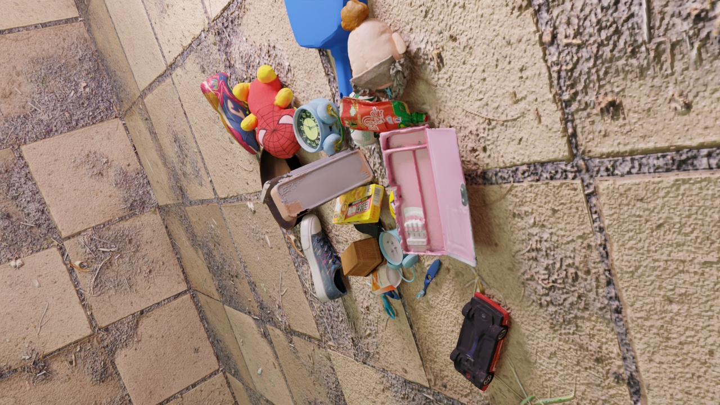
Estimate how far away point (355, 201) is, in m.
1.085
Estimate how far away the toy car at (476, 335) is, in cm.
93.7
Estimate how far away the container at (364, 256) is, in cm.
114.7
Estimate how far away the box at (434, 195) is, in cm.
87.6
